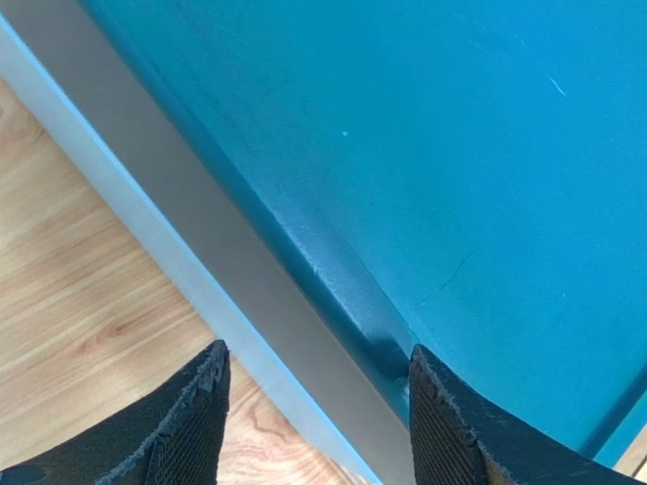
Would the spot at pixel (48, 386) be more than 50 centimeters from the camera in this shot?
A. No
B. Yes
A

